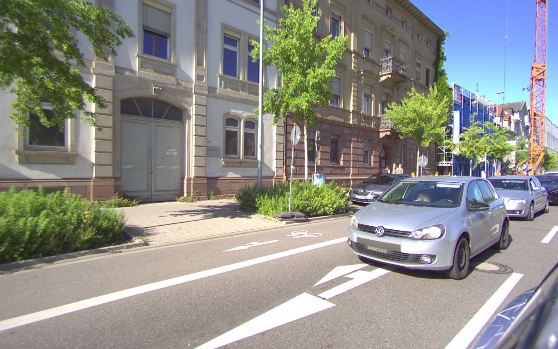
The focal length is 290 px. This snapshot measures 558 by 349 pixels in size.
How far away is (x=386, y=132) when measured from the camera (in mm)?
21301

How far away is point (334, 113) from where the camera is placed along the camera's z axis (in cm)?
1839

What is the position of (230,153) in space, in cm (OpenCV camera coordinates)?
(-211, -80, 1368)

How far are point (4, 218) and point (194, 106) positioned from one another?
8251mm

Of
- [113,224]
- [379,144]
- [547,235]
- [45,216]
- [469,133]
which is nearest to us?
[45,216]

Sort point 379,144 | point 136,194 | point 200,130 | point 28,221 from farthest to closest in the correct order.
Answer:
point 379,144 → point 200,130 → point 136,194 → point 28,221

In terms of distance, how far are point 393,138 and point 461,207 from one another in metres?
19.7

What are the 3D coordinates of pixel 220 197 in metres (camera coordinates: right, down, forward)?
(-2.45, 1.15, 12.97)

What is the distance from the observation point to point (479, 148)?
2505 cm

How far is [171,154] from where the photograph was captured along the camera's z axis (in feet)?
39.7

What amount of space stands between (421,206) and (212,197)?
9579mm

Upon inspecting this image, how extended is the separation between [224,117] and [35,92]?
7639mm

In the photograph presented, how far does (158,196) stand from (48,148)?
3.95m

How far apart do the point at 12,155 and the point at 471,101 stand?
37410mm

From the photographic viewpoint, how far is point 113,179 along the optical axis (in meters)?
10.3

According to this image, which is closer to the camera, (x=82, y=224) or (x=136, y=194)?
(x=82, y=224)

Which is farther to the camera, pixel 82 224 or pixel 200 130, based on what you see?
pixel 200 130

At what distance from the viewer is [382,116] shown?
21.7 metres

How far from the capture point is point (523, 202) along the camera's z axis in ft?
29.6

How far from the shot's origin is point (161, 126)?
11836 mm

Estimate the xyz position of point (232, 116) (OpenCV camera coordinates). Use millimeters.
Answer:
(-2018, -2495, 13732)

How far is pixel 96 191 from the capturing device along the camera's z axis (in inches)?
390
